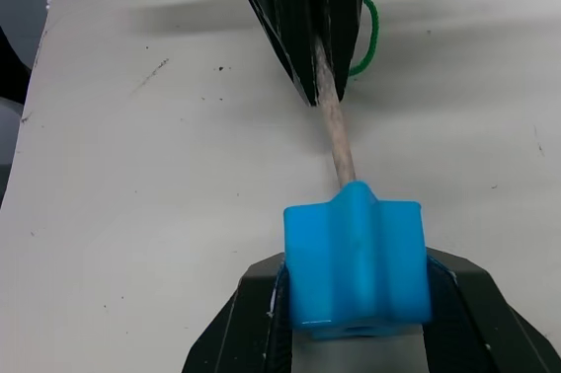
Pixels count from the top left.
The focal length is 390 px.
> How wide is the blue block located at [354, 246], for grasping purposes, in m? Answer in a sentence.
For the blue block located at [354, 246], the width is 0.030 meters.
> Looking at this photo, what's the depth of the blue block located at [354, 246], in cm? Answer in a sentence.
The blue block located at [354, 246] is at a depth of 7.7 centimeters.
